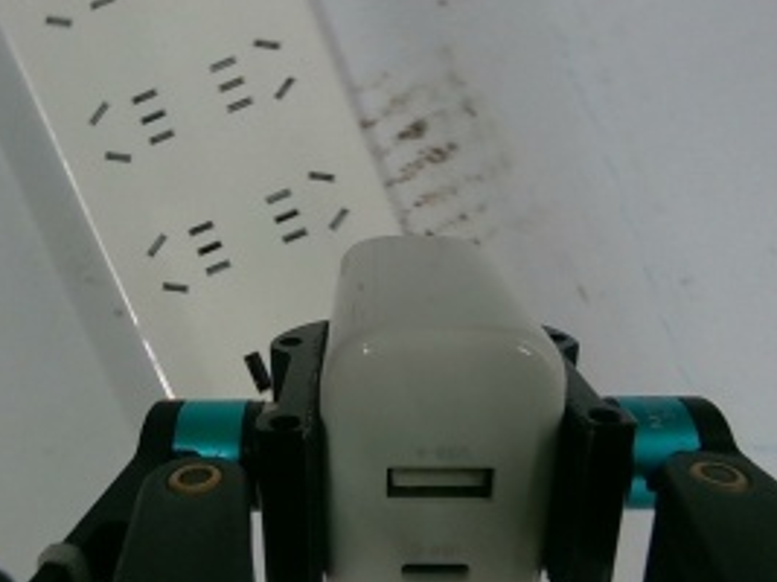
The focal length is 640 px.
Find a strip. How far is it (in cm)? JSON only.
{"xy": [173, 149], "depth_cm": 18.9}
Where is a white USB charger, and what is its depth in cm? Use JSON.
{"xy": [437, 481], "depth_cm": 8.2}
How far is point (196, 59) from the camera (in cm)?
18.7
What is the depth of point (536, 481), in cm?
8.2
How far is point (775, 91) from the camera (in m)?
0.226
